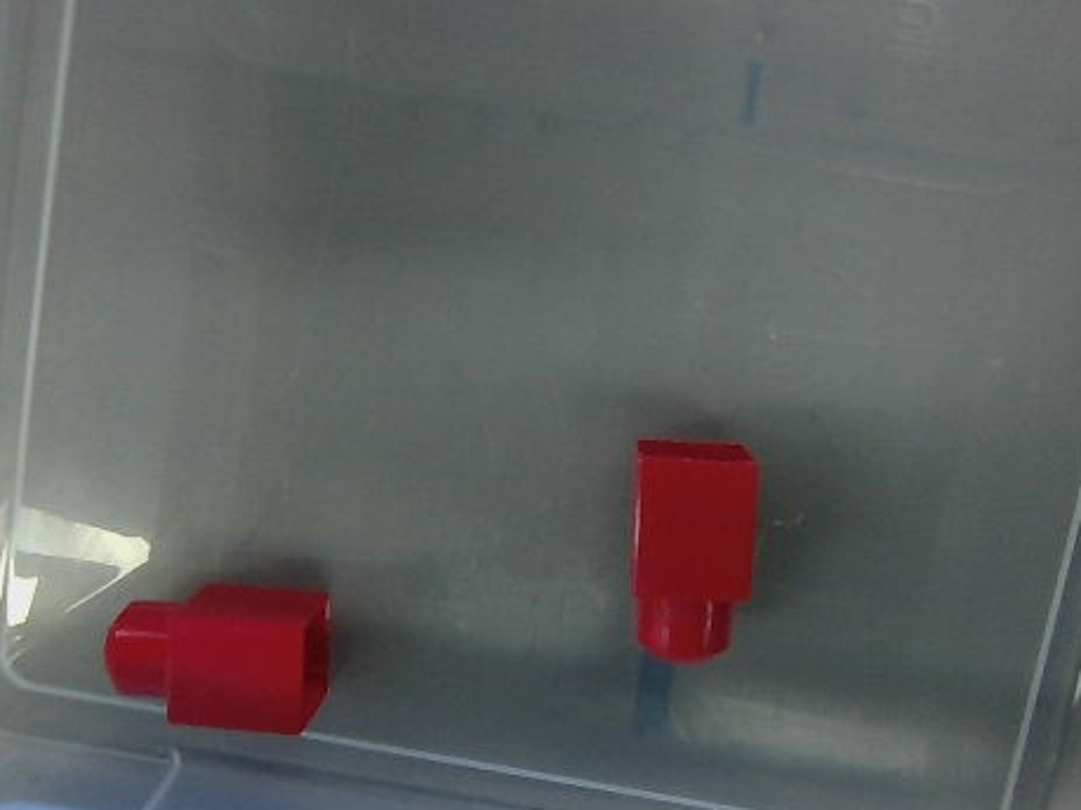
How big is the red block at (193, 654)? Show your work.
Real size: about 5.9 cm
Endpoints: (107, 647), (328, 665)
Size in pixels = sqrt((328 - 107)^2 + (665 - 647)^2) = 222 px
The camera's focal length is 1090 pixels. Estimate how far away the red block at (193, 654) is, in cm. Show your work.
Distance = focal length * real size / size in pixels = 1090 * 5.9 / 222 = 29.0 cm
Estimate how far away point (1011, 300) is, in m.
0.302
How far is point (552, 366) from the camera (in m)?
0.308
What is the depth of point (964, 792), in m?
0.324
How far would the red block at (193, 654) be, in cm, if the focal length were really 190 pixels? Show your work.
Distance = focal length * real size / size in pixels = 190 * 5.9 / 222 = 5.0 cm
